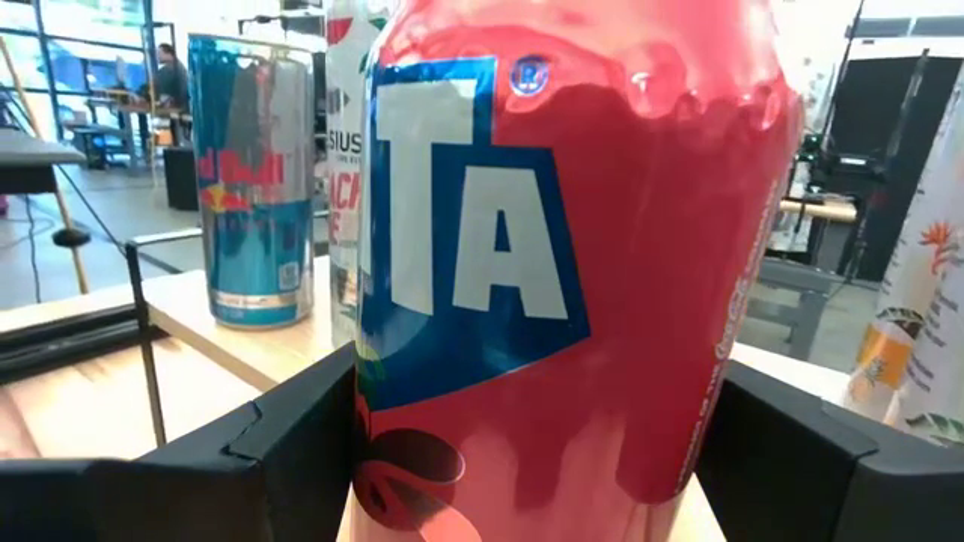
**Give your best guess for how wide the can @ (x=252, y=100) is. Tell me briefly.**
1.9 inches

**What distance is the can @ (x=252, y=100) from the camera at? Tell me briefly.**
Close to 8.2 inches.

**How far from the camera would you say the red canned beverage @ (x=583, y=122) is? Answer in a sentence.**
The camera is 2.1 inches from the red canned beverage @ (x=583, y=122).

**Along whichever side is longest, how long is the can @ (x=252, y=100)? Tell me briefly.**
Approximately 5.1 inches.

